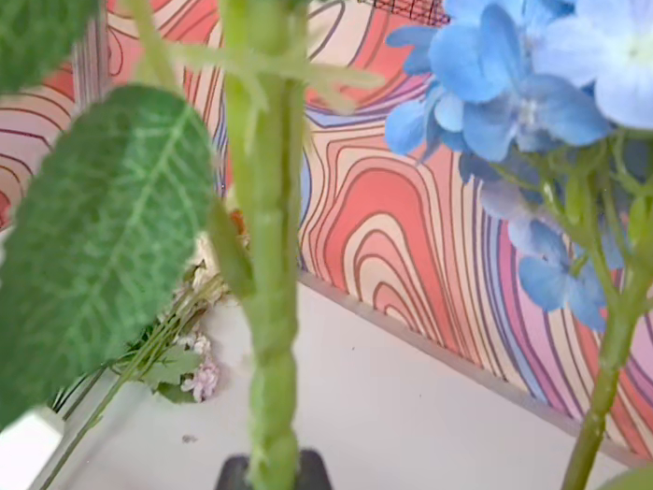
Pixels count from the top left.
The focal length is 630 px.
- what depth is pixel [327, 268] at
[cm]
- 78.6 cm
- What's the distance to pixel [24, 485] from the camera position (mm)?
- 237 mm
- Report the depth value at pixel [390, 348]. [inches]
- 27.7 in
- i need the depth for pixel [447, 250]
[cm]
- 68.9 cm
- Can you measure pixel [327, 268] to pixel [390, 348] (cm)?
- 12.9 cm
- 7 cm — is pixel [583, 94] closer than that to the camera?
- No
